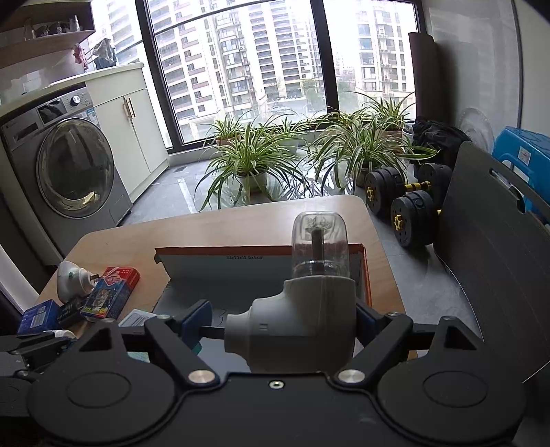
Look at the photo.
- the spot at pixel [141, 64] depth from viewpoint: 1.33 meters.
- depth to the spot at pixel [339, 233]: 0.12 meters.
- closer one (the spot at pixel [338, 274], the spot at pixel [237, 229]): The spot at pixel [338, 274].
- the spot at pixel [129, 91] depth estimate: 1.26 meters.
- the spot at pixel [403, 128] depth: 1.21 meters.
- dist the spot at pixel [141, 64] to the spot at pixel [339, 233]: 2.03 meters.
